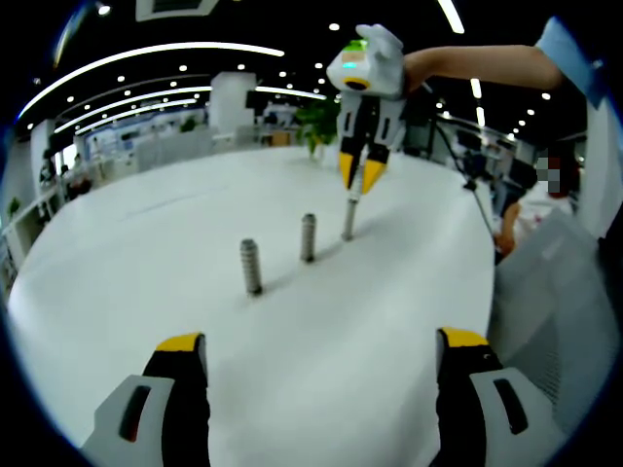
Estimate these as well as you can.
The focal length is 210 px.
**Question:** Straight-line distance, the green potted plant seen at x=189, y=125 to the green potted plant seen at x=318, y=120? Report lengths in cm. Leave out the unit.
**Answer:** 261.5

